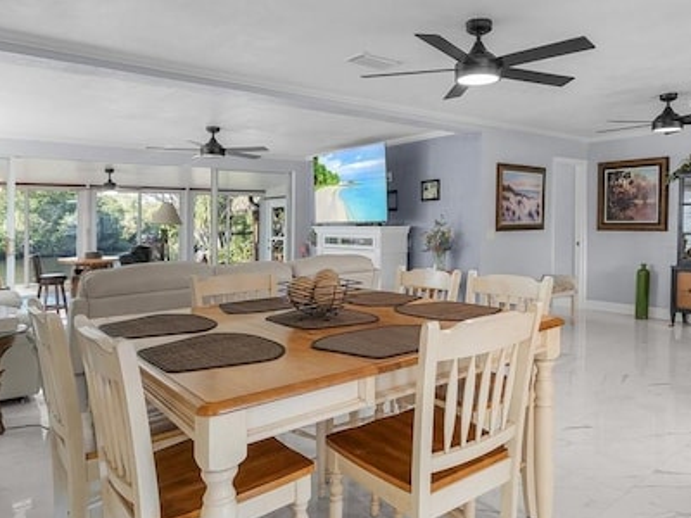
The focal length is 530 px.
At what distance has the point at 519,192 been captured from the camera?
6.24 meters

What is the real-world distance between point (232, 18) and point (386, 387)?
2.36 metres

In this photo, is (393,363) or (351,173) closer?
(393,363)

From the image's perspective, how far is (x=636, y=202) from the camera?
6241 millimetres

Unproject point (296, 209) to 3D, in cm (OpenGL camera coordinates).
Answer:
(-83, 89, -957)

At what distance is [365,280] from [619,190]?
13.9 feet

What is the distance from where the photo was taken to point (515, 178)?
243 inches

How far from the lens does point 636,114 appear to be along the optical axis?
5122 millimetres

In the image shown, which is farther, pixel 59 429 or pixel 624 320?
pixel 624 320

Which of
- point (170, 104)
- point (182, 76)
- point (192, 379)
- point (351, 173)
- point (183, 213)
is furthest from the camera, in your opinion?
point (183, 213)

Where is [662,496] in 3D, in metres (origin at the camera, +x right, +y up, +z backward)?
(1.41, -1.06, -2.27)

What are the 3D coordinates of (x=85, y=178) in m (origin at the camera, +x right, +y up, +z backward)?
(-4.10, 1.32, -9.08)

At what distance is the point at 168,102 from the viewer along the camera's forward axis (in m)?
5.36

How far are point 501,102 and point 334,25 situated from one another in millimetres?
2429

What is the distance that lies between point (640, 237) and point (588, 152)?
135cm

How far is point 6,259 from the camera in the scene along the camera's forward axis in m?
7.85

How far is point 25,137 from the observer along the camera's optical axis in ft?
24.5

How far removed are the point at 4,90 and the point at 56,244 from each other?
457 cm

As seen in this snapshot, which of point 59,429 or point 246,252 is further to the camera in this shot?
point 246,252

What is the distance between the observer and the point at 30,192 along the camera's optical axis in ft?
27.9

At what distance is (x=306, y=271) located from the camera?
3.88m

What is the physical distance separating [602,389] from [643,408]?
389 mm

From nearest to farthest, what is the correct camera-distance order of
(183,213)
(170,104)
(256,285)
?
(256,285)
(170,104)
(183,213)
